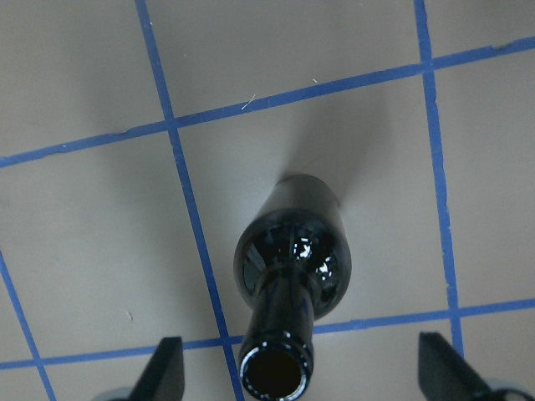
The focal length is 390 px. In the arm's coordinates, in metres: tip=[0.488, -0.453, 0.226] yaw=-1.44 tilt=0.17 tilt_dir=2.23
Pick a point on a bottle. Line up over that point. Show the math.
Bottle: at (292, 258)
Where the gripper would land: (298, 343)
Gap right in the image ~ -0.007 m
Gap up in the image ~ 0.019 m
Image right, in the arm's axes = (cos(yaw), sin(yaw)) = (cos(-1.44), sin(-1.44)) = (0.130, -0.991)
Image up, in the arm's axes = (-sin(yaw), cos(yaw)) = (0.991, 0.130)
Move = gap right * image right + gap up * image up = -0.007 * (0.130, -0.991) + 0.019 * (0.991, 0.130) = (0.018, 0.009) m
New position = tip + move = (0.488, -0.453) + (0.018, 0.009) = (0.506, -0.444) m
Distance to move = sqrt(0.018**2 + 0.009**2) = 0.02012 m
Lined up to begin with (within 0.02 m)? 0.02012 >= 0.02, so no
